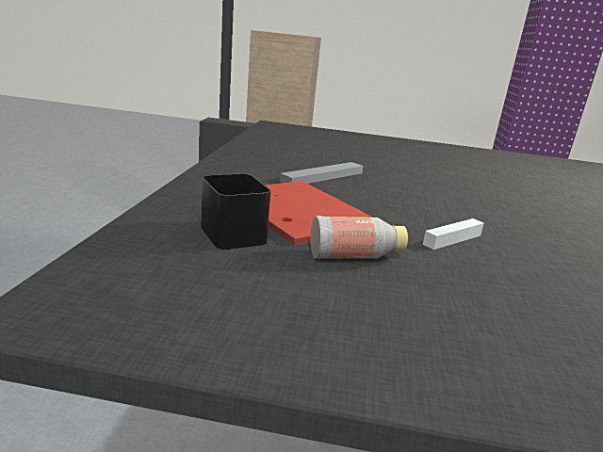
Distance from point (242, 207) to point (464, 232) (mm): 305mm
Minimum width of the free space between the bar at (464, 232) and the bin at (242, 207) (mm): 206mm
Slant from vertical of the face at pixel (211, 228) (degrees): 0 deg
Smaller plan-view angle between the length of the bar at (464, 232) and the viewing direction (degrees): 51 deg
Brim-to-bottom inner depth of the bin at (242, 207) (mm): 65mm
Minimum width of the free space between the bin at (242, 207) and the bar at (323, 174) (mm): 184mm
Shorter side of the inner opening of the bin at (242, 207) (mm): 62mm
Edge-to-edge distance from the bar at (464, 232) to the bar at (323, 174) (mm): 265mm
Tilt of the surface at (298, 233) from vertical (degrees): 88 deg
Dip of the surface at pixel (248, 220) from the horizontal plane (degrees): 90 deg
